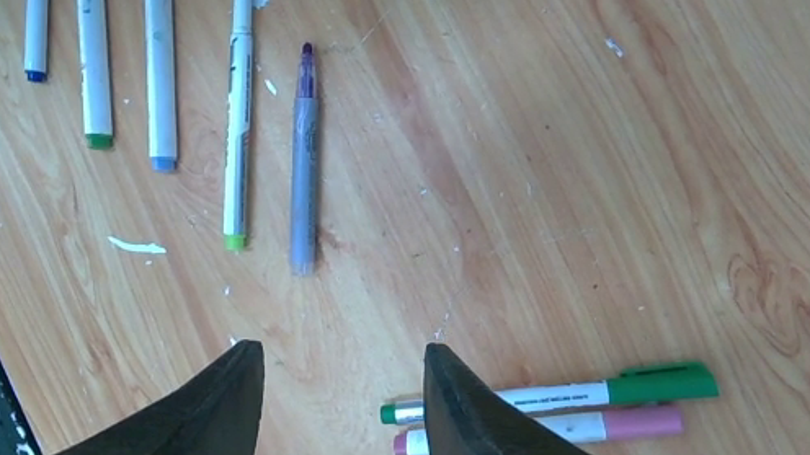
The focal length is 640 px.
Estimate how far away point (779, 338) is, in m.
0.26
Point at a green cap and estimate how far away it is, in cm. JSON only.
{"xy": [670, 382], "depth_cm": 25.8}
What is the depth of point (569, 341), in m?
0.28
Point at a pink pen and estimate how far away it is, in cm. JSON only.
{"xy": [647, 419], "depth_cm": 26.3}
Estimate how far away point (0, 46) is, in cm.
33.5
